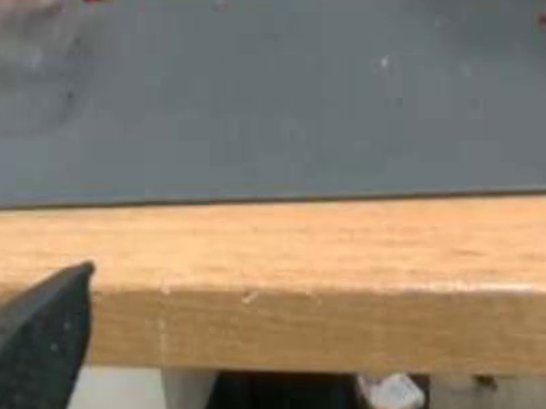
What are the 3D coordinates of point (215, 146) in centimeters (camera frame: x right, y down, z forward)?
(-2.1, -1.6, 25.3)

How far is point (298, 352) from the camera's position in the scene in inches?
6.61

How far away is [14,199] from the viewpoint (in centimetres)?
23.5

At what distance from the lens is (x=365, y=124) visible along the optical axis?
254 mm

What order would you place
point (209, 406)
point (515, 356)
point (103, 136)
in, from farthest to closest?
point (209, 406), point (103, 136), point (515, 356)

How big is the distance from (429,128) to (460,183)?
0.047 metres

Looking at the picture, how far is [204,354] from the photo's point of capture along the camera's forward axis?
0.175 metres

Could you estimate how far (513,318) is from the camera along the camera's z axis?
15.1 centimetres

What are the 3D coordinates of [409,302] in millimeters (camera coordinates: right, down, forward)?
(33, 18, 156)

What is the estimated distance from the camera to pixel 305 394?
4.334ft

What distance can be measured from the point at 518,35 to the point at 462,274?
0.705 ft

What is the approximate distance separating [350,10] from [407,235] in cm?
27.2

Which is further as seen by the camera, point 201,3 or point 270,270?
point 201,3

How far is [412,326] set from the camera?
158 mm

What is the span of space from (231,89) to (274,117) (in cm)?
4.6

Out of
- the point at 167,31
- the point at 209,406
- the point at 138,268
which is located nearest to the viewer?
the point at 138,268

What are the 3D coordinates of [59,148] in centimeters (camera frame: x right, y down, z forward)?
(-8.4, -1.6, 27.2)

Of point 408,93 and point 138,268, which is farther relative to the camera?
point 408,93

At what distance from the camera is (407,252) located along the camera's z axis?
0.557ft

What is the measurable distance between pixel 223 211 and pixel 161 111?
101 millimetres

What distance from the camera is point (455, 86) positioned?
0.278m

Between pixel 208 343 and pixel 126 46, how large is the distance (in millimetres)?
261

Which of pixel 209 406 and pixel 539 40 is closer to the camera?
pixel 539 40
